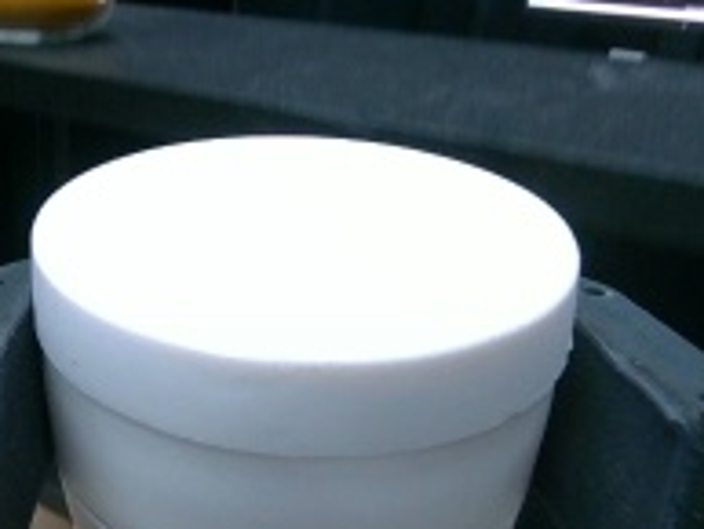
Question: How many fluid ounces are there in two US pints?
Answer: There are 32 US fluid ounces in two US pints.

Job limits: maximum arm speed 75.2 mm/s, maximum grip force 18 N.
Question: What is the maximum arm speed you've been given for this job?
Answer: 75.2 mm/s

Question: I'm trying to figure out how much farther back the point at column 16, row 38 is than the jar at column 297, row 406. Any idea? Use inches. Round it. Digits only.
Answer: 8

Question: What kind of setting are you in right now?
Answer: I'm in a dimly lit spot with a dark, flat ledge or shelf in the background.

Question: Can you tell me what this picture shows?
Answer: A white round container with a flat lid sits between my dark gripper fingers, with a dark ledge and part of an orange-yellow object behind it.

